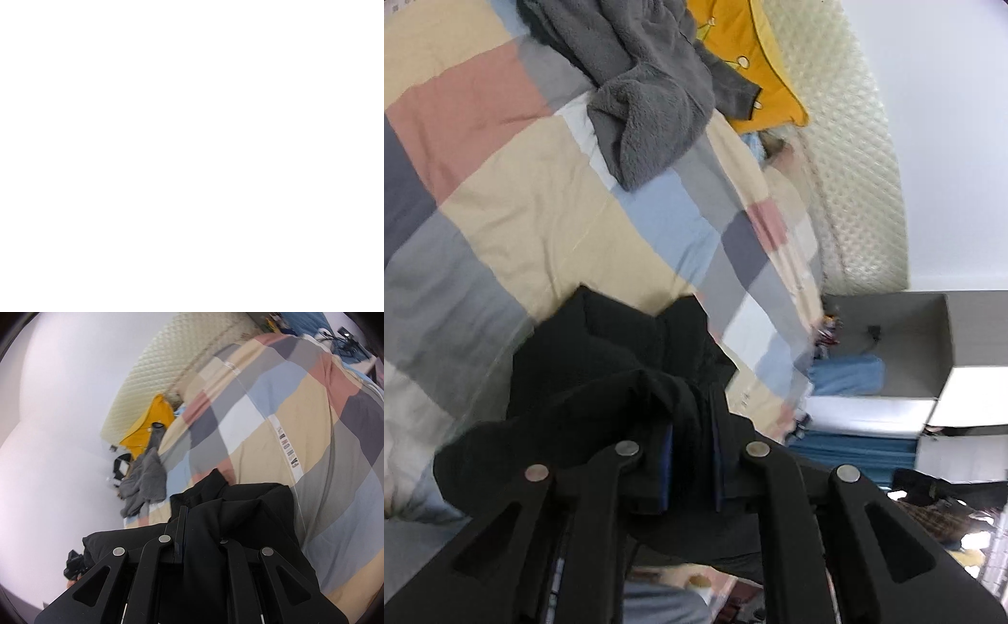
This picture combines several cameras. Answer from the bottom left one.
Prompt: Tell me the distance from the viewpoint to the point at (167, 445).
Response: 85.5 centimetres.

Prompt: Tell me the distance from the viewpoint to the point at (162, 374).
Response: 91.3 centimetres.

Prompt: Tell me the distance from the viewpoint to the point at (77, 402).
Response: 102.6 centimetres.

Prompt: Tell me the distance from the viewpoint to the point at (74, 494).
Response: 124.5 centimetres.

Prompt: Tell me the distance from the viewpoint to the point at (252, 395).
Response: 45.6 centimetres.

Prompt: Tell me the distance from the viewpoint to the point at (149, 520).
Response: 77.2 centimetres.

